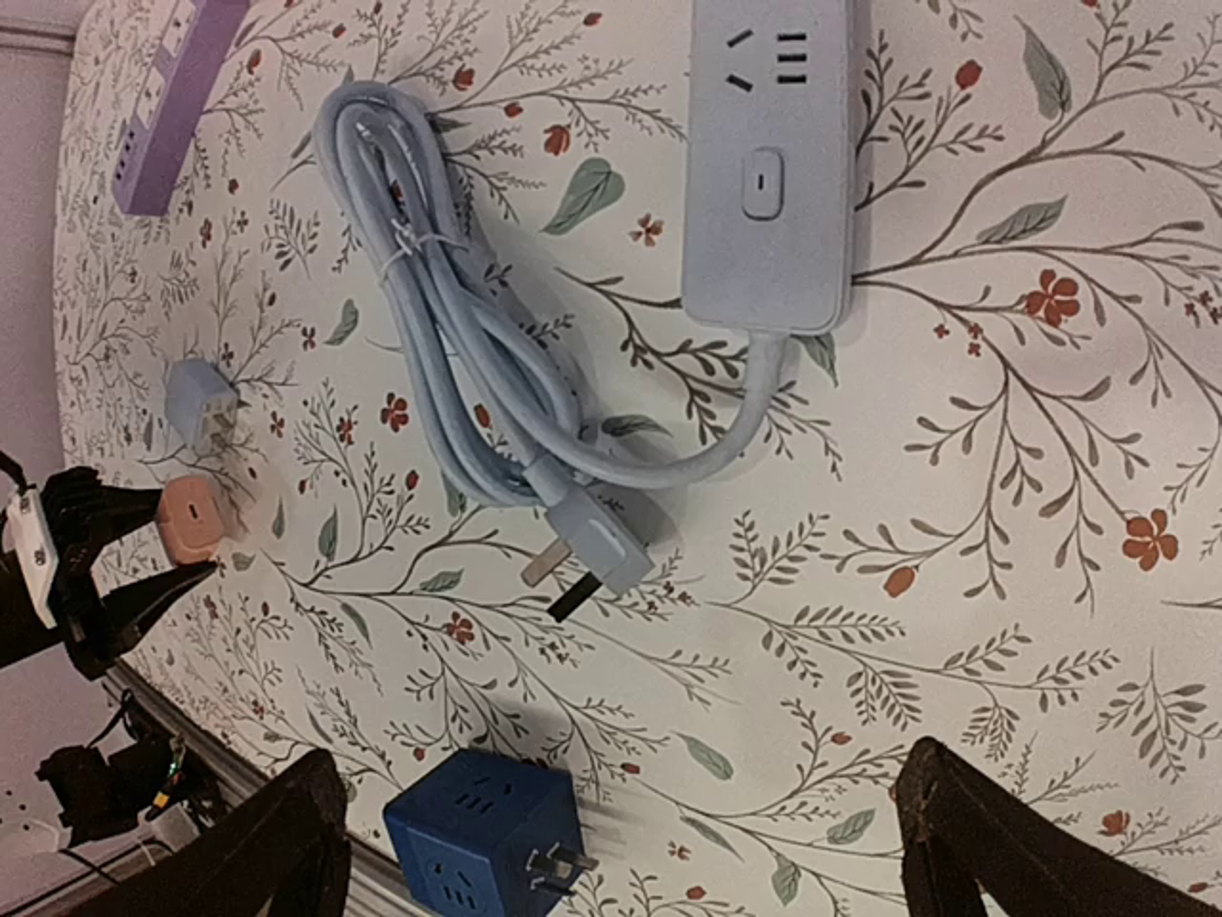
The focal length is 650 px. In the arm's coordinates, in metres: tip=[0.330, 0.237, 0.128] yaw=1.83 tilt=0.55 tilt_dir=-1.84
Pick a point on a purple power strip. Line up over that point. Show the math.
Purple power strip: at (201, 29)
Spot straight below the gripper: (797, 565)
Offset right in the image ≈ -0.314 m
Offset up in the image ≈ 0.272 m
Image right, in the arm's axes = (cos(yaw), sin(yaw)) = (cos(1.83), sin(1.83)) = (-0.256, 0.967)
Image up, in the arm's axes = (-sin(yaw), cos(yaw)) = (-0.967, -0.256)
Move = offset right · image right + offset up · image up = -0.314 · (-0.256, 0.967) + 0.272 · (-0.967, -0.256) = (-0.183, -0.373) m
Target = tip + move = (0.330, 0.237) + (-0.183, -0.373) = (0.147, -0.136) m
Length of the move = √((-0.183)² + (-0.373)²) = 0.415 m
Lined up to begin with (within 0.02 m)? 0.415 ≥ 0.02, so no
